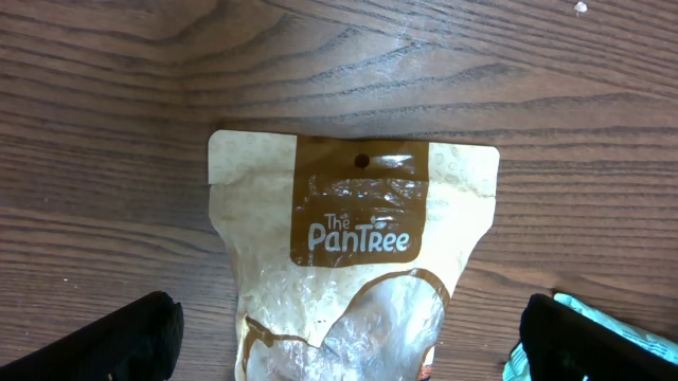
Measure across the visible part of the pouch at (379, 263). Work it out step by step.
Physical size ≈ 13.3 cm
Endpoints: (231, 255), (463, 268)
Size in pixels = √((463 − 231)² + (268 − 255)²) = 232 px
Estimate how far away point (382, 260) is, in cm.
18.2
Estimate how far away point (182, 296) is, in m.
0.212
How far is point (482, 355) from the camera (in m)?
0.255
